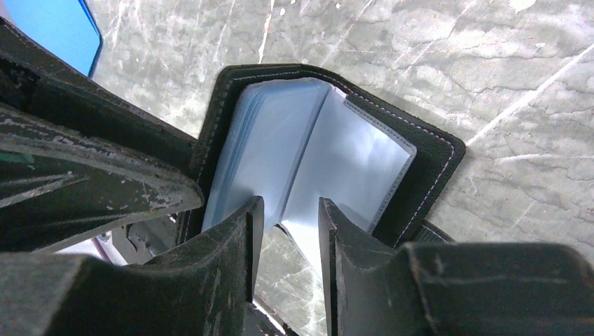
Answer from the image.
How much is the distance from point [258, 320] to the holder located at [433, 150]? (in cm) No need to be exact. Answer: 19cm
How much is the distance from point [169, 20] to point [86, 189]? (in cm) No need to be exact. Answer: 18cm
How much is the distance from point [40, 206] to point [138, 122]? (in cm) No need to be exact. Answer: 4cm
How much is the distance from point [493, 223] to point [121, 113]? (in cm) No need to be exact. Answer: 15cm
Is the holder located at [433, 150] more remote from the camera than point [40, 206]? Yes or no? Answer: yes
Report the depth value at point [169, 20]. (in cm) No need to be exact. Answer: 23cm
